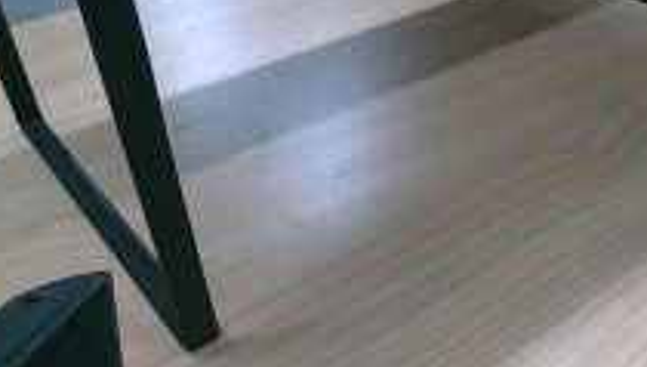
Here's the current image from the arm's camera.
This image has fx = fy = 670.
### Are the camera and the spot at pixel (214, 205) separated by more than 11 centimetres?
Yes.

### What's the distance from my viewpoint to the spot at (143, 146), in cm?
17.5 centimetres, roughly.

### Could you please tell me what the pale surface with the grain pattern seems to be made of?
It seems to be made of wood or a wood-look laminate.

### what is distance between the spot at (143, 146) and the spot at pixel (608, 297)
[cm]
About 15.9 centimetres.

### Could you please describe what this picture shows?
It shows a pale wood-grain surface with a grey band of shadow or reflection across it, a dark angular frame standing on the left, and part of a dark object in the lower left corner.

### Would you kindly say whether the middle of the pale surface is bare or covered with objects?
Bare, with no objects on it

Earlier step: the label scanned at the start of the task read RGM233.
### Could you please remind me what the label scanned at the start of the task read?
The label read RGM233.

